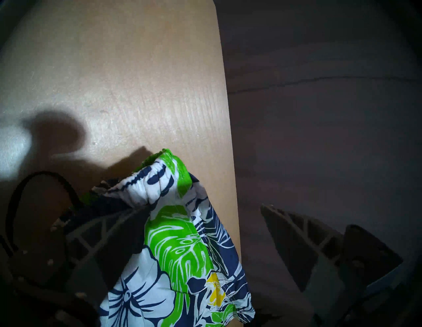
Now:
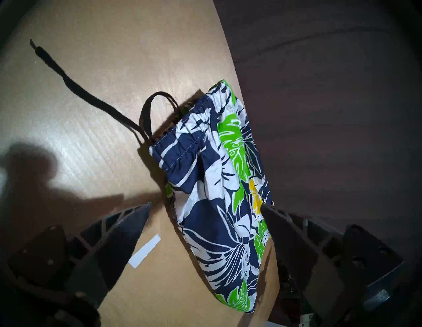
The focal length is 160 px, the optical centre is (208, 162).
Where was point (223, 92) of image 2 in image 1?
[154, 181]
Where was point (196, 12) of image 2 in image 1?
[176, 24]
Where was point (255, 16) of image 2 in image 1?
[285, 44]
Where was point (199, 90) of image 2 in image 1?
[142, 148]
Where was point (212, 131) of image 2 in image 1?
hidden
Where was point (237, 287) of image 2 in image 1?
out of view
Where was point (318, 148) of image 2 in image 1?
[327, 209]
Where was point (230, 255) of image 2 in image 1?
out of view
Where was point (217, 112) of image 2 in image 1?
hidden
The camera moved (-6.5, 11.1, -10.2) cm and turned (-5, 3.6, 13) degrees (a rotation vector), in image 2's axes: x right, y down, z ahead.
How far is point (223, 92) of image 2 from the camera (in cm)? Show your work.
Same point in image 1: (154, 181)
Lens distortion: small
Without the rotation = (154, 181) rotated by (5, -3.6, -13) degrees = (147, 180)
Parallax in y = 180 - 92 = 88 px
Pixels from centre = 180 - 162 = 18 px
Depth = (focal length * move down - pixels from centre * move ahead) / parallax = (160 * 11.1 - 18 * (-10.2)) / 88 = (1776 - (-183.6)) / 88 = 1959.6 / 88 = 22.3 cm
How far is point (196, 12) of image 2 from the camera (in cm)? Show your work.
Same point in image 1: (176, 24)
Lens distortion: too large to triangulate
Depth ~ 25.6 cm
